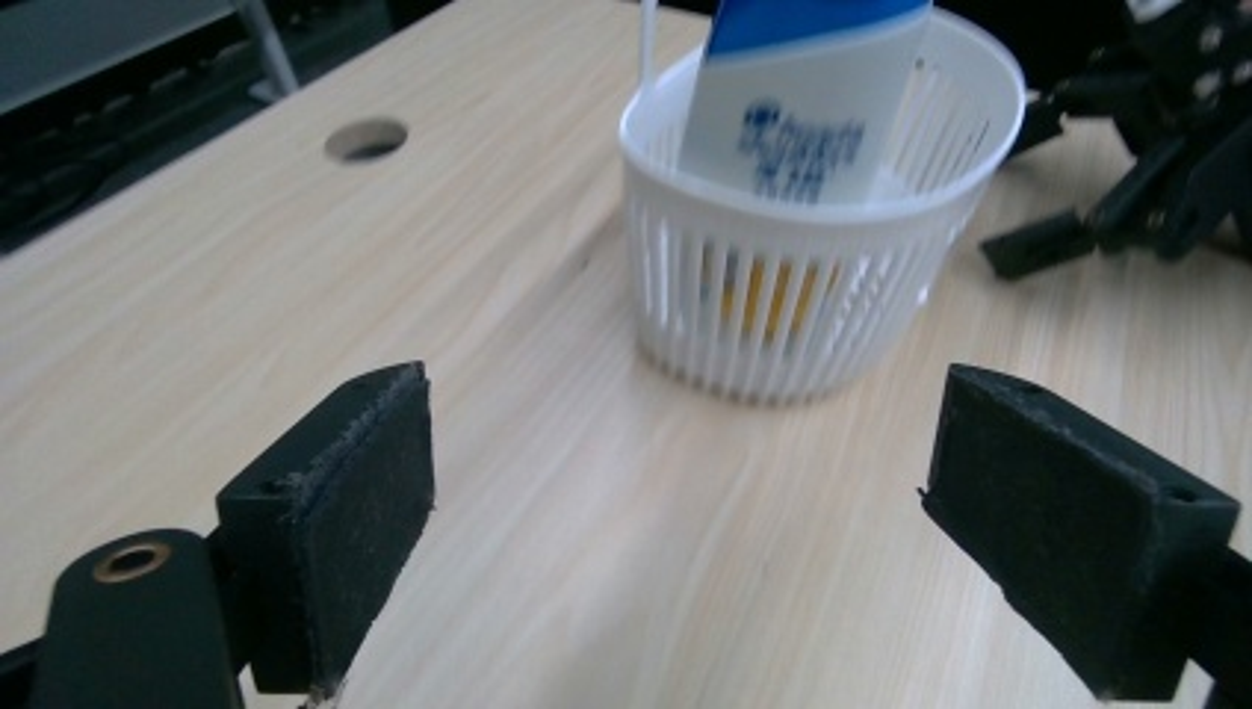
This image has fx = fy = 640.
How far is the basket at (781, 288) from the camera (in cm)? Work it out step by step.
Actual span ~ 11.3 cm
Edge pixels: (627, 231), (982, 192)
Apparent span = sqrt((982 - 627)**2 + (231 - 192)**2) = 357 px
Distance = focal length * actual span / apparent span = 640 * 11.3 / 357 = 20.3 cm
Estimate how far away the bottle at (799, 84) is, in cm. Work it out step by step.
Actual span ~ 6.3 cm
Edge pixels: (707, 56), (893, 114)
Apparent span = sqrt((893 - 707)**2 + (114 - 56)**2) = 195 px
Distance = focal length * actual span / apparent span = 640 * 6.3 / 195 = 20.7 cm
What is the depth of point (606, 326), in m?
0.287
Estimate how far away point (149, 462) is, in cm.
24.4
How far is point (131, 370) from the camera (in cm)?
27.3
